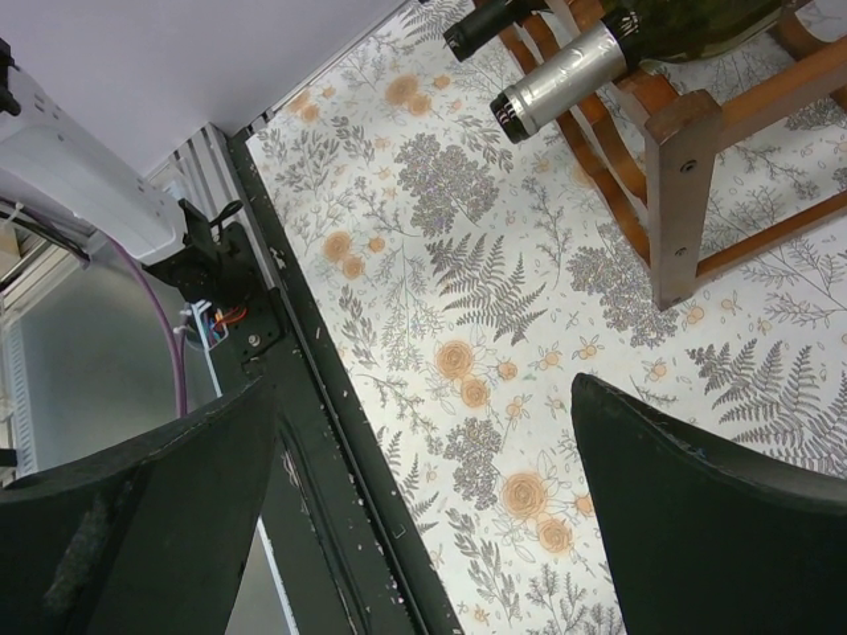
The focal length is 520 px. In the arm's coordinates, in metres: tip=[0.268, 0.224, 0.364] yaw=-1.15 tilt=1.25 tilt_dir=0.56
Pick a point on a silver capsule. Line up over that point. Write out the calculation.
Silver capsule: at (563, 82)
Going straight down, the gripper lands at: (580, 470)
Error right in the picture ≈ 0.044 m, after correcting for the viewing angle (in raw pixels, the point is left of the landing spot)
Error up in the picture ≈ 0.173 m
Picture right, in the arm's axes = (cos(yaw), sin(yaw)) = (cos(-1.15), sin(-1.15)) = (0.408, -0.913)
Picture up, in the arm's axes = (-sin(yaw), cos(yaw)) = (0.913, 0.408)
Move = error right × picture right + error up × picture up = 0.044 × (0.408, -0.913) + 0.173 × (0.913, 0.408) = (0.176, 0.030) m
Target = tip + move = (0.268, 0.224) + (0.176, 0.030) = (0.444, 0.254) m
Length of the move = √(0.176² + 0.030²) = 0.179 m
Lined up already (within 0.02 m)? 0.179 ≥ 0.02, so no
